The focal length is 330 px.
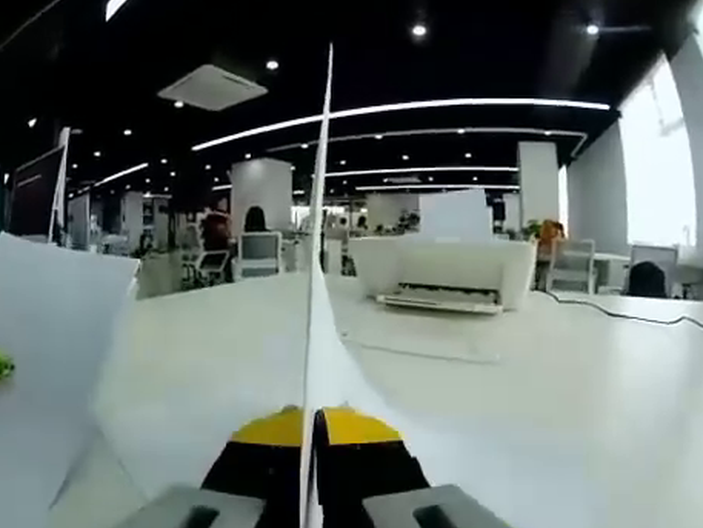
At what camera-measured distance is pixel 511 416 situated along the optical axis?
25.6 cm

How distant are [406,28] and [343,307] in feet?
9.885

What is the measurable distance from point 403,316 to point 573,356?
0.335 m

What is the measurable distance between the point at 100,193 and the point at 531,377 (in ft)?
19.979

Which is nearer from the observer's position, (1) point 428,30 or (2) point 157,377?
(2) point 157,377

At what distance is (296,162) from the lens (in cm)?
529.6

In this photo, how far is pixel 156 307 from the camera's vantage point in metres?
0.611

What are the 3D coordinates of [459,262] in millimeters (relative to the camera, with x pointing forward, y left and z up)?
(691, -239, 3)

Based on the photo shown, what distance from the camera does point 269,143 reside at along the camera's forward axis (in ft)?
16.788

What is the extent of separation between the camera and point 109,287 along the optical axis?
0.706 ft

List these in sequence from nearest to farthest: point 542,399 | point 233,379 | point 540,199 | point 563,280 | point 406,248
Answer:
point 542,399 < point 233,379 < point 406,248 < point 563,280 < point 540,199

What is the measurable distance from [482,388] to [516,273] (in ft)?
1.276

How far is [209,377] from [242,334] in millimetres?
165

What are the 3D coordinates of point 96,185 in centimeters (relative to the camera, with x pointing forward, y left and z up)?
(418.4, 434.5, 137.8)

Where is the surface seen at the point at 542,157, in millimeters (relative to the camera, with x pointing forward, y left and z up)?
(4800, -3422, 1835)

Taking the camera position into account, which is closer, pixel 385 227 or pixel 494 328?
pixel 494 328

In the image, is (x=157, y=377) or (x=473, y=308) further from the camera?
(x=473, y=308)

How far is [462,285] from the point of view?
0.720m

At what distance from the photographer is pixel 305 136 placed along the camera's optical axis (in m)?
5.129

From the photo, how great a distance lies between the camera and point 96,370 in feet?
0.599

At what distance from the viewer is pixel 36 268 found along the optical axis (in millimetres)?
197

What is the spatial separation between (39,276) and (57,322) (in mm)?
59

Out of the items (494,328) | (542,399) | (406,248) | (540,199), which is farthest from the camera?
(540,199)
